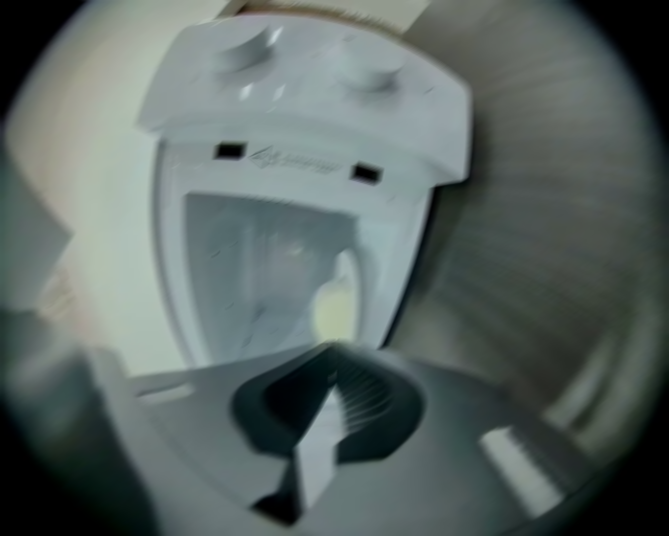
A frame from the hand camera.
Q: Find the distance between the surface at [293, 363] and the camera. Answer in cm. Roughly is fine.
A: 7 cm
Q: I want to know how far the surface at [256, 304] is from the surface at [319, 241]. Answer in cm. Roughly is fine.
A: 24 cm
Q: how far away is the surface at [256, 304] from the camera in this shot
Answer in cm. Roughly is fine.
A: 39 cm
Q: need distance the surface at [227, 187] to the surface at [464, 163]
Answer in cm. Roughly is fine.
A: 18 cm
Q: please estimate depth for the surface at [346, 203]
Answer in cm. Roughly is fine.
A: 12 cm
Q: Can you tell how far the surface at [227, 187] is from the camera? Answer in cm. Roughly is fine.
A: 10 cm
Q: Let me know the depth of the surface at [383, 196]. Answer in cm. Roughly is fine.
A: 12 cm
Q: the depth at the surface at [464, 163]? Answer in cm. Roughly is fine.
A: 9 cm
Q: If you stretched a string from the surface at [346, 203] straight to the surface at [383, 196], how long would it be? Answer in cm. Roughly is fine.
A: 3 cm
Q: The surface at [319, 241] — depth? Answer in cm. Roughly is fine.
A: 39 cm
